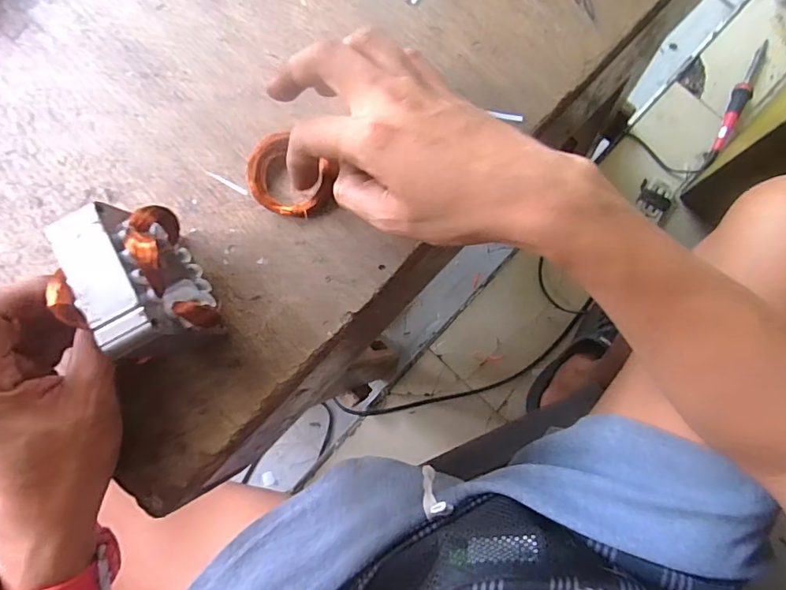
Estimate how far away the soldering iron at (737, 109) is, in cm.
79.7
